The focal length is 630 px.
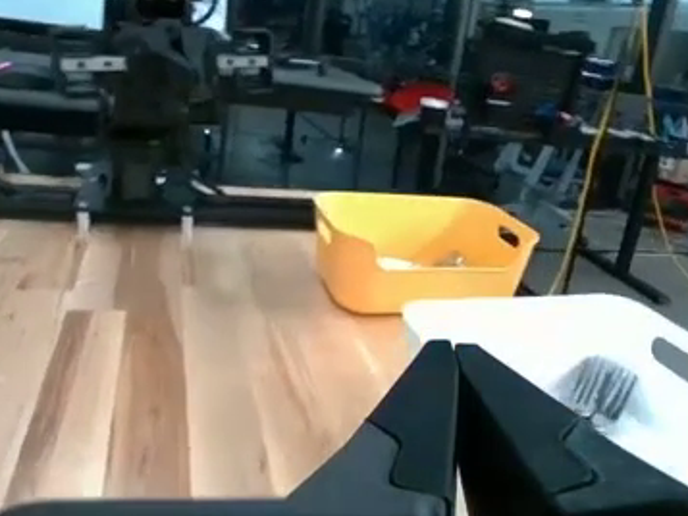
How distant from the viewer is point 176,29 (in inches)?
21.26

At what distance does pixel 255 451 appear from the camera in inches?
14.85

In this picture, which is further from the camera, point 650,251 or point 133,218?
point 650,251

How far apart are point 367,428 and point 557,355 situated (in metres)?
0.413

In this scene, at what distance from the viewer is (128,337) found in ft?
1.599

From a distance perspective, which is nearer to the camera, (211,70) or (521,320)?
(521,320)

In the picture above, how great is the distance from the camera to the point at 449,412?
76 millimetres

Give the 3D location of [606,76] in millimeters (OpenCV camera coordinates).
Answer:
(1097, -762, 2529)

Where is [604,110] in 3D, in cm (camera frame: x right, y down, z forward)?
(110.1, -62.4, 256.0)

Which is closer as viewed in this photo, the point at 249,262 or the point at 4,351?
the point at 4,351

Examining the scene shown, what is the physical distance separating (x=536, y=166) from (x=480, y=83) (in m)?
1.549

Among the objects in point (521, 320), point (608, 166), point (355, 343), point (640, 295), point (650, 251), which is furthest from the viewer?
point (650, 251)

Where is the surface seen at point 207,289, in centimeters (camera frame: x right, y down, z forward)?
(-12.2, 2.9, 58.1)

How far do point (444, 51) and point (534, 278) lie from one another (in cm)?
147.0

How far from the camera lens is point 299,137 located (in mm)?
4247

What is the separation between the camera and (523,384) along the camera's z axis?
0.277 ft

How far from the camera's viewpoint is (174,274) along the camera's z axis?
1.988 feet

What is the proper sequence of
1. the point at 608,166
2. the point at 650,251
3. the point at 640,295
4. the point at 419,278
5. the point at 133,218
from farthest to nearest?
1. the point at 650,251
2. the point at 608,166
3. the point at 640,295
4. the point at 133,218
5. the point at 419,278

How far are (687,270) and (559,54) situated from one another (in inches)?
74.15

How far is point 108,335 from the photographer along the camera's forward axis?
19.09 inches

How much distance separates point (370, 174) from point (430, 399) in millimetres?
3834

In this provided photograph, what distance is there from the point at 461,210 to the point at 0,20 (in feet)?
9.984

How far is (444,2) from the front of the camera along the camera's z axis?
359.6cm
